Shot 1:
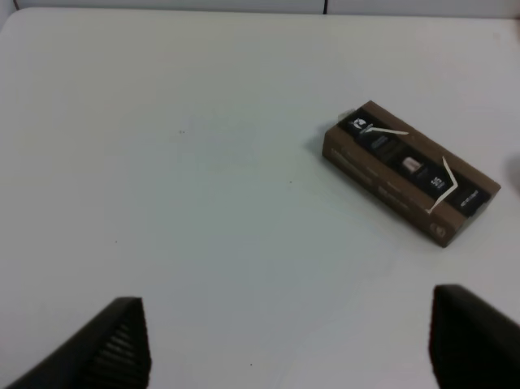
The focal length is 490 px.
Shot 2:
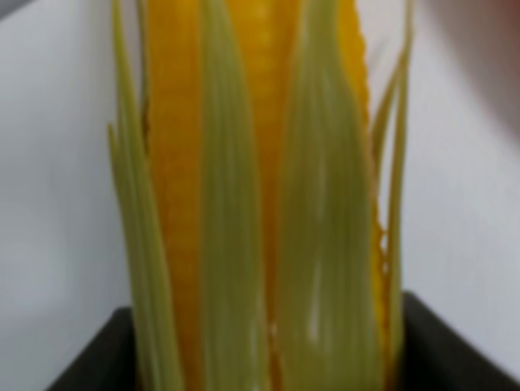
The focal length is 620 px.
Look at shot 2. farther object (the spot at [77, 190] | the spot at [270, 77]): the spot at [77, 190]
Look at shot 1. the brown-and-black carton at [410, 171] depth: 452 millimetres
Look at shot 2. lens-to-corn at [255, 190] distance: 97 millimetres
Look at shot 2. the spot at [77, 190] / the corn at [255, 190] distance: 52 millimetres
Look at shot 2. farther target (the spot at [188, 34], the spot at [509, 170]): the spot at [509, 170]
